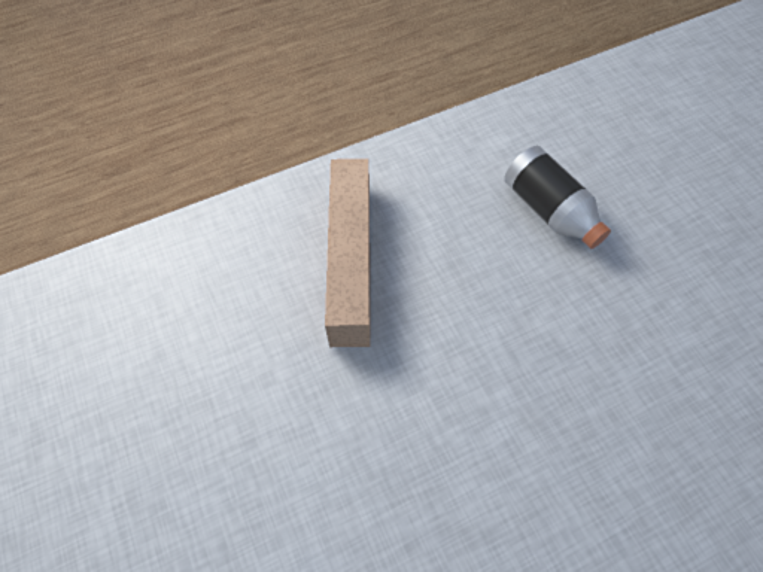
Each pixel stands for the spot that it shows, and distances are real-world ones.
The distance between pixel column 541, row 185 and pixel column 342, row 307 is 27.1 cm.
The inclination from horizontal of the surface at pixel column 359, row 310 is 0 degrees.
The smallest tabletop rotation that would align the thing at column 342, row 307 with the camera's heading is 0 degrees.
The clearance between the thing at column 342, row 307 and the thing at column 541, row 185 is 16.1 cm.
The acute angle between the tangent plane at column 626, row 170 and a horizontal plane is 0 degrees.
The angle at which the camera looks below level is 62 degrees.
